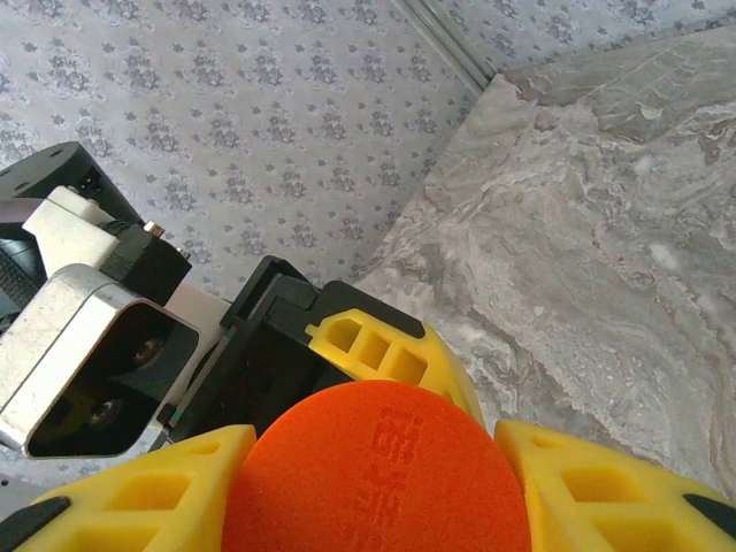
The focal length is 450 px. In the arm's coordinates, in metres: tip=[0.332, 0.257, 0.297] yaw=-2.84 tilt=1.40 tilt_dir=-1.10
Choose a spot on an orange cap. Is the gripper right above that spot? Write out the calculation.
Orange cap: pixel (380, 472)
Going straight down, the gripper lands: below the image
Error right in the image ≈ 0.012 m
Error up in the image ≈ -0.014 m (measured parallel to the ground, though from here the point appears above the landing spot)
Image right, in the arm's axes = (cos(yaw), sin(yaw)) = (cos(-2.84), sin(-2.84)) = (-0.955, -0.297)
Image up, in the arm's axes = (-sin(yaw), cos(yaw)) = (0.297, -0.955)
Move = error right × image right + error up × image up = 0.012 × (-0.955, -0.297) + (-0.014) × (0.297, -0.955) = (-0.016, 0.010) m
New position = tip + move = (0.332, 0.257) + (-0.016, 0.010) = (0.316, 0.267) m
Distance to move = √((-0.016)² + 0.010²) = 0.019 m
Lined up (within 0.02 m)? 0.019 < 0.02, so yes
